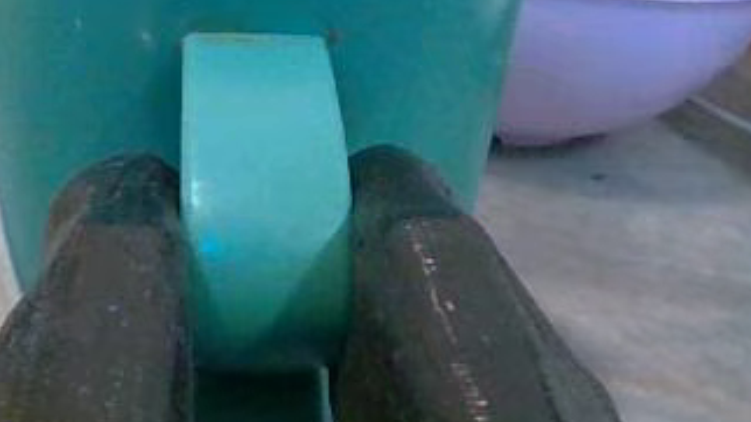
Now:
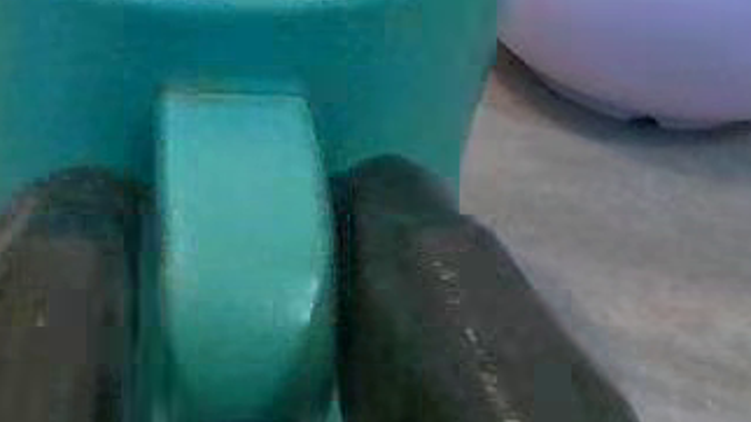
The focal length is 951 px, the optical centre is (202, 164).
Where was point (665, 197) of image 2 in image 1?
[504, 202]
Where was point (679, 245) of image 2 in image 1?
[514, 244]
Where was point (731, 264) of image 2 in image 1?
[558, 259]
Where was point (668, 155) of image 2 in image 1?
[507, 167]
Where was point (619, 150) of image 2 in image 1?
hidden
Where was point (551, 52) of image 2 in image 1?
hidden
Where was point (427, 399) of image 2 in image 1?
on the gripper
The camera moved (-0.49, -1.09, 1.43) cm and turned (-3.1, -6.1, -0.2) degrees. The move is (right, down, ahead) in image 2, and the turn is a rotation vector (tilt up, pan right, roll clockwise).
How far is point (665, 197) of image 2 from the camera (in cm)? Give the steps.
Match in image 1: (504, 202)
Lens distortion: small
With the camera's turn undone = (504, 202) rotated by (3.1, 6.1, 0.2) degrees = (620, 152)
Shift in x = 620 − 665 = -45 px
Pixels from centre = 620 − 202 = 418 px
Depth = (focal length × move right − pixels from centre × move ahead) ÷ shift = (951 × (-0.49) − 418 × 1.43) ÷ (-45) = (-465.99 − 597.74) ÷ (-45) = -1063.73 ÷ (-45) = 23.6 cm
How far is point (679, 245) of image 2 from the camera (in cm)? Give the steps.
Match in image 1: (514, 244)
Lens distortion: small
With the camera's turn undone = (514, 244) rotated by (3.1, 6.1, 0.2) degrees = (629, 196)
Shift in x = 629 − 679 = -50 px
Pixels from centre = 629 − 202 = 427 px
Depth = (focal length × move right − pixels from centre × move ahead) ÷ shift = (951 × (-0.49) − 427 × 1.43) ÷ (-50) = (-465.99 − 610.61) ÷ (-50) = -1076.6 ÷ (-50) = 21.5 cm
